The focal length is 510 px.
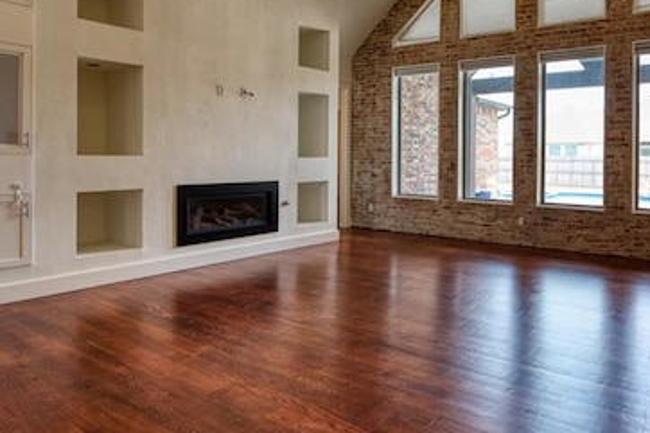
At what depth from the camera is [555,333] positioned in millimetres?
3425

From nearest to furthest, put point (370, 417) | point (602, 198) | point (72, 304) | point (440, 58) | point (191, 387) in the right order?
point (370, 417), point (191, 387), point (72, 304), point (602, 198), point (440, 58)

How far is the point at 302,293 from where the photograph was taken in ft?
15.6

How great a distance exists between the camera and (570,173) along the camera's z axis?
6260 mm

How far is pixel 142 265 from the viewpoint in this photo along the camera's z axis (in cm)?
564

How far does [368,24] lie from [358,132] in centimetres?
178

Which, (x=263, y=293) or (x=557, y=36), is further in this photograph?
(x=557, y=36)

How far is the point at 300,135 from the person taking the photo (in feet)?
25.1

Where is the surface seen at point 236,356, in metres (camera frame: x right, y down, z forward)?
(-0.50, 0.82, 3.37)

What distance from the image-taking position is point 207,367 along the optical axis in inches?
127

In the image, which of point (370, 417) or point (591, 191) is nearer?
point (370, 417)

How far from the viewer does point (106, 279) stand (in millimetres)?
5409

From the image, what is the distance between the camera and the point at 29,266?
195 inches

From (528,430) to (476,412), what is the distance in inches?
10.4

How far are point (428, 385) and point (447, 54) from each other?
18.7 ft

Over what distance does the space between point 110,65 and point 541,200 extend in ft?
17.4

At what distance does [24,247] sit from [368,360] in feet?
10.8

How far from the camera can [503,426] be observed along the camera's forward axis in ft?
7.61

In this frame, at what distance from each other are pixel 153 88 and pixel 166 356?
308 centimetres

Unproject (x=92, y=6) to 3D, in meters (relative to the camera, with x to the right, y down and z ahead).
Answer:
(-2.41, -2.26, 5.75)

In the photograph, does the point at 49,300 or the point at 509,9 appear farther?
the point at 509,9

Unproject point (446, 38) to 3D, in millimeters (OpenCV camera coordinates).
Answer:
(1824, -2671, 7248)

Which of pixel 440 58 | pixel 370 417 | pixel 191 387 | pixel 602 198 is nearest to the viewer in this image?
pixel 370 417
